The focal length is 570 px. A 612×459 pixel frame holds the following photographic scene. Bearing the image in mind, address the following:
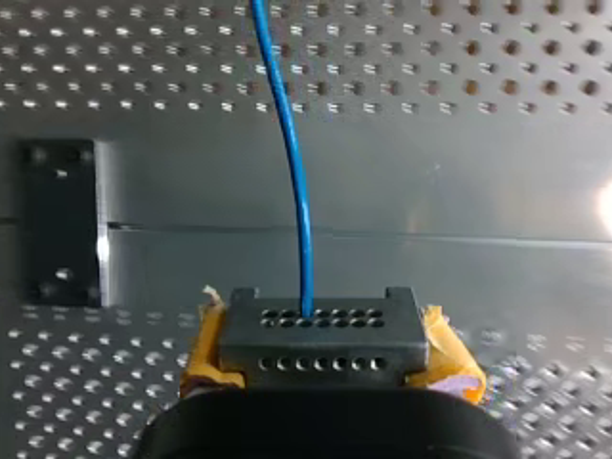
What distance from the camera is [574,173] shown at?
303 millimetres

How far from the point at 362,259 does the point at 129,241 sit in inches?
5.46

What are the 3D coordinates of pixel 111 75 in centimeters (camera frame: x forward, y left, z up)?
(33.4, 11.1, 8.8)

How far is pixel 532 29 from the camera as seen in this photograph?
0.981 feet

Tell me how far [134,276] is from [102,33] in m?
0.140

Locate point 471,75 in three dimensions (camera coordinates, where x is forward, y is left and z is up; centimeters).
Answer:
(30.6, -8.7, 8.1)

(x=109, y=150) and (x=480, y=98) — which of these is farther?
(x=109, y=150)

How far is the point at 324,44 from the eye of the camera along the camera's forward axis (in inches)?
12.40

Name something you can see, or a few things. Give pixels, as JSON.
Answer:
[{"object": "blue cable", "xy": [297, 173]}]

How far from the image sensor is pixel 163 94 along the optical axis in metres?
0.331

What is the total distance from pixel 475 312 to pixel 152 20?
0.797 ft

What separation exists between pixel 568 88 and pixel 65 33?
0.278 meters

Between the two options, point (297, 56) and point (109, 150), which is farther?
point (109, 150)

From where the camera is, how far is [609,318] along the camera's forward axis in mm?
308

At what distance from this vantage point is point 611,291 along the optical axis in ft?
1.004

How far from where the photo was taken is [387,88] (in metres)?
0.314

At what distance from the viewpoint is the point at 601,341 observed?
1.015 ft
